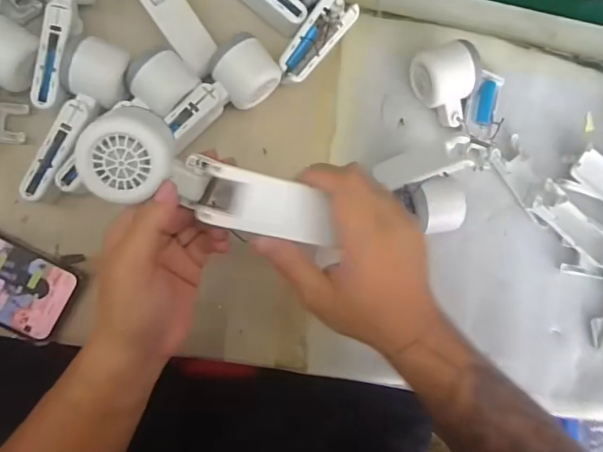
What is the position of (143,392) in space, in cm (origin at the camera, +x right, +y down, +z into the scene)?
(-12.0, 12.7, 33.9)

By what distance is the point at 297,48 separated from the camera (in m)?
0.458

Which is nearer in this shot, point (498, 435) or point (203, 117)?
point (498, 435)

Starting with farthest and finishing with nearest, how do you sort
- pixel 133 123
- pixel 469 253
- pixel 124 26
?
pixel 469 253, pixel 124 26, pixel 133 123

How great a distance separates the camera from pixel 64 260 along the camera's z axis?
0.448 m

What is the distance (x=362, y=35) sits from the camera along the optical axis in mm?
502

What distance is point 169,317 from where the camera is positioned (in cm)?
31.1

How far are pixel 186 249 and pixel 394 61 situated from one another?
319 mm

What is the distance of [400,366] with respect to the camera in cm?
32.7

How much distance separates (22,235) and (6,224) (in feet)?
0.059

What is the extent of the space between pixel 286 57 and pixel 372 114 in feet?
0.380

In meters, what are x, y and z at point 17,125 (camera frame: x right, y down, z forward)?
(-0.285, -0.101, 0.444)

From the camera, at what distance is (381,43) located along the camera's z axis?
0.504m

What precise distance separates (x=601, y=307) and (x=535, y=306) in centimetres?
7.1

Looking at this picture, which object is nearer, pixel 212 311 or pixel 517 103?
pixel 212 311

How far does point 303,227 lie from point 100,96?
0.860ft

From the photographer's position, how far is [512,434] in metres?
0.325

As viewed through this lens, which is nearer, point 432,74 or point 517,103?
point 432,74

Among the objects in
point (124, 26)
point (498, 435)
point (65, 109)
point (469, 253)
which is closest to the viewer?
point (498, 435)

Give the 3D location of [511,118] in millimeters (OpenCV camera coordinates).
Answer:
(242, -124, 532)

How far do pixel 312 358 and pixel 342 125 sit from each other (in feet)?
0.836

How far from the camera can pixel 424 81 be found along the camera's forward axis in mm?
476

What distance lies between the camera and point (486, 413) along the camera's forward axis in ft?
1.057
